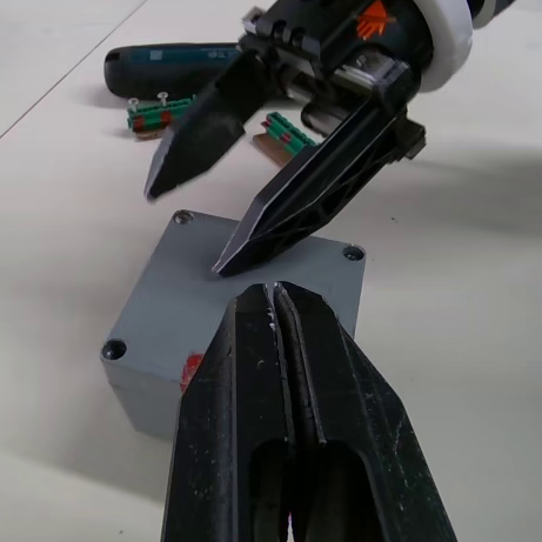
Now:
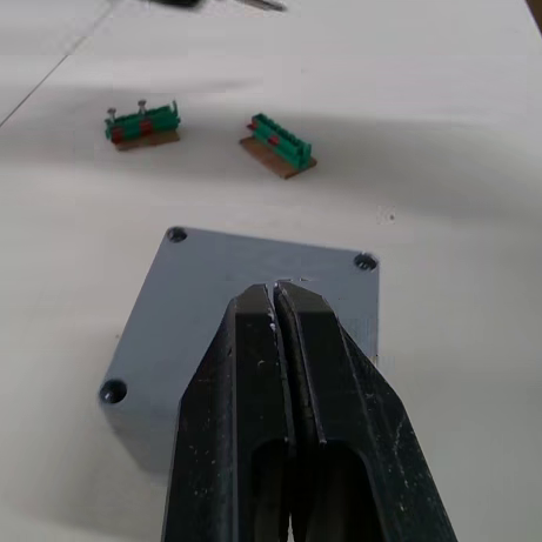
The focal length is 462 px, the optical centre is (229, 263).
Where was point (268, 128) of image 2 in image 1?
[281, 126]
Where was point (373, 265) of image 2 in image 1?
[360, 256]
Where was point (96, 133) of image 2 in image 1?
[119, 121]
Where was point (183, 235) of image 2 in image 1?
[190, 218]
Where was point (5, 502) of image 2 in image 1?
[12, 444]
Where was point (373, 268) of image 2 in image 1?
[359, 259]
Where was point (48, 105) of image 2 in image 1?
[76, 92]
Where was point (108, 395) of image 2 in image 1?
[109, 353]
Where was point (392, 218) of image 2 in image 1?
[390, 218]
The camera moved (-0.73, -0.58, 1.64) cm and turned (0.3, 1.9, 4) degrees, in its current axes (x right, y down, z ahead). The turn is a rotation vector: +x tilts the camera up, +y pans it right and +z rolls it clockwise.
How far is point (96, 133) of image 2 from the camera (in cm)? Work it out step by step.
Match in image 1: (119, 121)
Lens distortion: small
Corrected for the turn = (119, 121) rotated by (-0.3, -1.9, -4) degrees = (93, 131)
Parallax in x = 93 - 96 = -3 px, too small to triangulate
Estimated depth ≈ 30.5 cm
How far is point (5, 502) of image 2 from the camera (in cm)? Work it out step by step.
Match in image 1: (12, 444)
Lens distortion: small
Corrected for the turn = (12, 444) rotated by (-0.3, -1.9, -4) degrees = (6, 465)
Parallax in y = 465 - 502 = -37 px
Pixels from centre = 465 - 263 = 202 px
Depth = (focal length * move down - pixels from centre * move ahead) / parallax = (462 * (-0.58) - 202 * 1.64) / (-37) = (-267.96 - 331.28) / (-37) = -599.24 / (-37) = 16.2 cm
